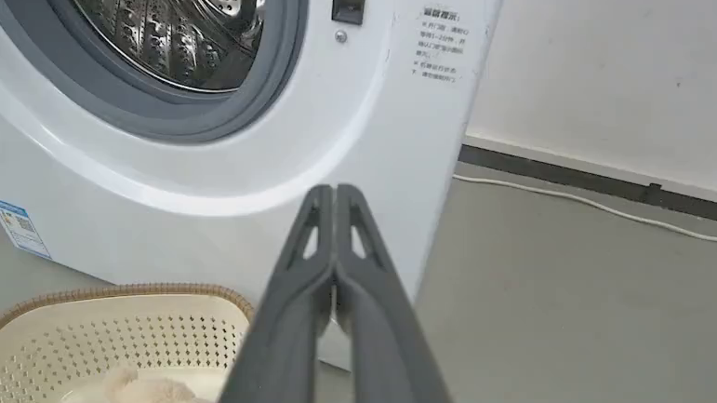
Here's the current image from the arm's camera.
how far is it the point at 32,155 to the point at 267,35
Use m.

0.366

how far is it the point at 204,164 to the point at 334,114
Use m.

0.165

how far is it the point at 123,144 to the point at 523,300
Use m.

0.620

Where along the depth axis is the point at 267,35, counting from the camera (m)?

0.336

